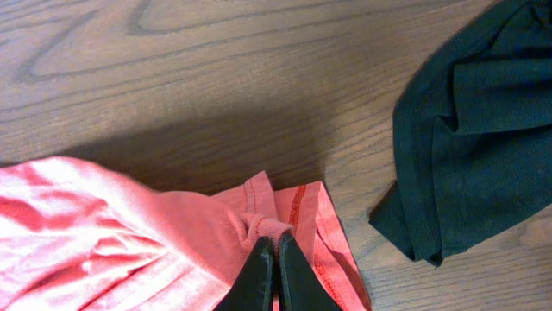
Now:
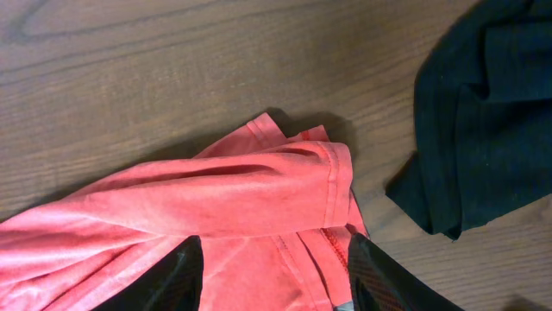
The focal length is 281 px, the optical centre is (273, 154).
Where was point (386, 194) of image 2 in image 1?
[370, 222]
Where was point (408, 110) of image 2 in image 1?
[387, 140]
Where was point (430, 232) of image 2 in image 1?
[413, 259]
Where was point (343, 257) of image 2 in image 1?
[330, 285]
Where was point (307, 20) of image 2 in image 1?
[291, 59]
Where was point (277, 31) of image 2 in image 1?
[263, 69]
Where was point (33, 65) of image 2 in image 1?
[39, 102]
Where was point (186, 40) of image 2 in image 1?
[180, 78]
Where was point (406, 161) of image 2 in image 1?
[388, 190]
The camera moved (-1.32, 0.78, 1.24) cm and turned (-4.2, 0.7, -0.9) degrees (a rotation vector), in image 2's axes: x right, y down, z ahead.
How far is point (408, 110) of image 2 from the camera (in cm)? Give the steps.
Match in image 1: (387, 140)
Lens distortion: small
Corrected for the turn = (387, 140) rotated by (4.2, -0.7, 0.9) degrees = (384, 121)
Shift in x = 384 - 408 = -24 px
Pixels from centre = 384 - 273 = 111 px
Depth = (focal length * move right - pixels from centre * move ahead) / shift = (281 * (-1.32) - 111 * 1.24) / (-24) = (-370.92 - 137.64) / (-24) = -508.56 / (-24) = 21.2 cm
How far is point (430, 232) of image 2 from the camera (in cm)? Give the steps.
Match in image 1: (413, 259)
Lens distortion: small
Corrected for the turn = (413, 259) rotated by (4.2, -0.7, 0.9) degrees = (404, 238)
Shift in x = 404 - 430 = -26 px
Pixels from centre = 404 - 273 = 131 px
Depth = (focal length * move right - pixels from centre * move ahead) / shift = (281 * (-1.32) - 131 * 1.24) / (-26) = (-370.92 - 162.44) / (-26) = -533.36 / (-26) = 20.5 cm
